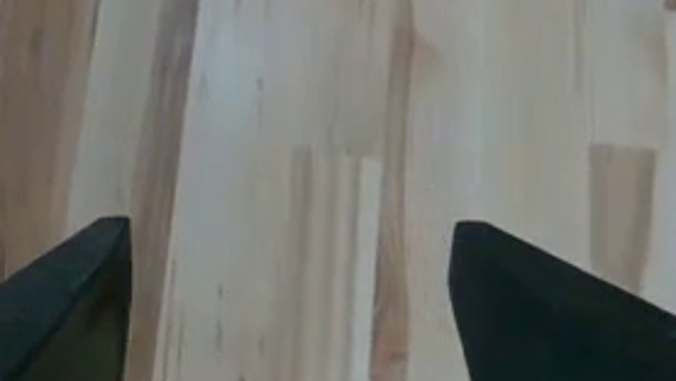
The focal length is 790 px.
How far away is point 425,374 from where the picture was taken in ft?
1.12

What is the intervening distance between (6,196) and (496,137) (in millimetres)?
216

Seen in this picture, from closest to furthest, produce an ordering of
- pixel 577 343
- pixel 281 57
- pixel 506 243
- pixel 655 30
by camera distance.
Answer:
1. pixel 577 343
2. pixel 506 243
3. pixel 281 57
4. pixel 655 30

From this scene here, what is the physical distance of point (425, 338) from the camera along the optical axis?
1.131 ft

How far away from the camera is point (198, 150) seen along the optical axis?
33.7cm

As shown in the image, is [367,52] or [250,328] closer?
[250,328]

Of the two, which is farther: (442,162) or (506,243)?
(442,162)

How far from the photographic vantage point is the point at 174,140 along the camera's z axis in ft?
1.10

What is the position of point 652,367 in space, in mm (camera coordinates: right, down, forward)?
(26, 15, 71)

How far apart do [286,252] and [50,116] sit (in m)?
0.12

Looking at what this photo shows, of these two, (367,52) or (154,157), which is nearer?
(154,157)

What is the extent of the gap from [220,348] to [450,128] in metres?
0.14

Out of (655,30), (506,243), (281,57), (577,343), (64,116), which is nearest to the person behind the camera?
(577,343)

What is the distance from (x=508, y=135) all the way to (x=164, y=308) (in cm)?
17.0

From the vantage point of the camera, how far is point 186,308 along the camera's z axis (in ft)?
1.07

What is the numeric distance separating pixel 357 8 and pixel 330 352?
6.03 inches

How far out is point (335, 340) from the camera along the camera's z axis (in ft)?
1.10

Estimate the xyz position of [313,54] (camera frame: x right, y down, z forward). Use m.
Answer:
(-0.012, -0.061, 0.355)

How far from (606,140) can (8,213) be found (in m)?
0.27

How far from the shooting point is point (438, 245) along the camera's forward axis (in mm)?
352

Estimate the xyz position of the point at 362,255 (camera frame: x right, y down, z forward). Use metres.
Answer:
(0.009, 0.027, 0.345)

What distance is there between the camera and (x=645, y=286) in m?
0.37

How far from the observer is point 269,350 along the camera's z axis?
13.02 inches
